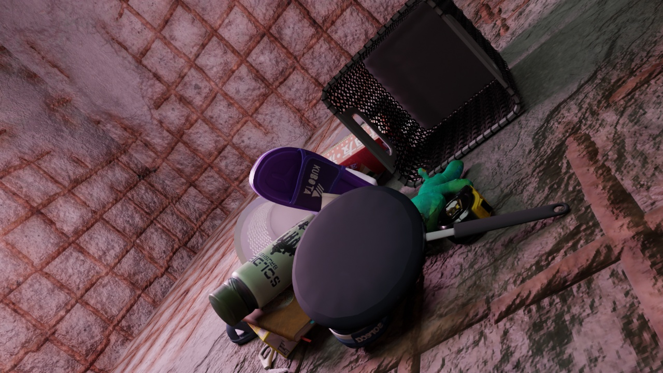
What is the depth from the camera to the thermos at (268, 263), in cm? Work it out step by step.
Edge pixels: (208, 298), (315, 215)
True size across the view ≈ 23.1 cm
Size in pixels = √((315 − 208)² + (298 − 215)²) = 135 px
Focal length ≈ 480 px
Depth = focal length × true size / size in pixels = 480 × 23.1 / 135 = 82.1 cm
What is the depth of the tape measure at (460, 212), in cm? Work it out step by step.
Edge pixels: (447, 238), (486, 201)
True size across the view ≈ 6.9 cm
Size in pixels = √((486 − 447)² + (238 − 201)²) = 54 px
Depth = focal length × true size / size in pixels = 480 × 6.9 / 54 = 61.3 cm
